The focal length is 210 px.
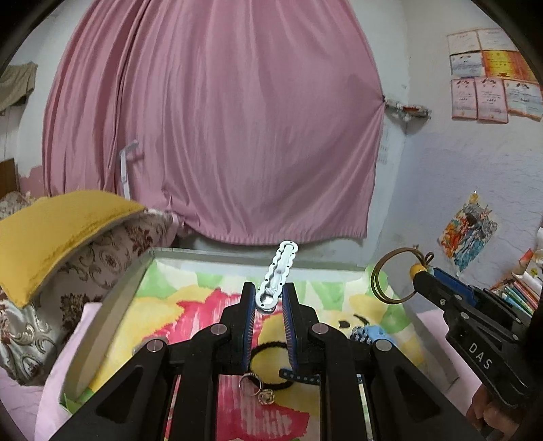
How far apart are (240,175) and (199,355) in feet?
3.716

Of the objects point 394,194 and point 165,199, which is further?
point 394,194

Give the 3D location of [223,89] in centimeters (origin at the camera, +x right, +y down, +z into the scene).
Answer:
(-23.9, -78.8, 89.5)

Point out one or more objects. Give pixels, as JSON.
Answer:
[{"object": "black hair tie", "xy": [267, 346]}]

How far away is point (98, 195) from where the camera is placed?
1.751 feet

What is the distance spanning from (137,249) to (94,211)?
0.675 ft

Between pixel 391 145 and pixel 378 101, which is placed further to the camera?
pixel 391 145

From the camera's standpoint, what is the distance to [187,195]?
1.162 metres

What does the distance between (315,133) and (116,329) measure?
1.177m

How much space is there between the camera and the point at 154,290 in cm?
23.1

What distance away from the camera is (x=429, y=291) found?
0.123 meters

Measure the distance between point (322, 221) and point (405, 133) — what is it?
2.958 ft

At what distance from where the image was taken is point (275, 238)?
4.200 ft

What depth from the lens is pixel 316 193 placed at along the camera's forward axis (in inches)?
47.39

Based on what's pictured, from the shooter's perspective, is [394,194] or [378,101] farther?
[394,194]

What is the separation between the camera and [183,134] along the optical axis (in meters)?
0.981

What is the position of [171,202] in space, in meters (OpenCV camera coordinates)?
(-0.573, -0.200, 1.136)

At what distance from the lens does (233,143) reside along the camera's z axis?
3.403 ft
